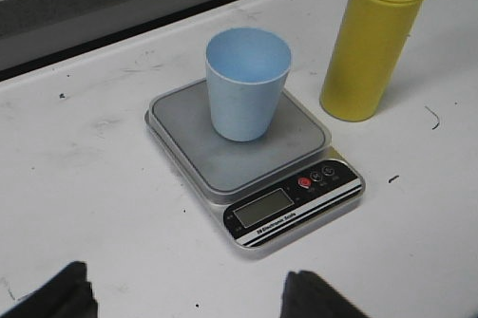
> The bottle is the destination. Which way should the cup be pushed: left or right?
right
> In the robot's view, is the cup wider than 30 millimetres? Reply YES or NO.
YES
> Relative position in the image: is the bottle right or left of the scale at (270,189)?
right
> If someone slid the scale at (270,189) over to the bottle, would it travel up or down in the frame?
up
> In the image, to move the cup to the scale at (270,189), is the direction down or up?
down
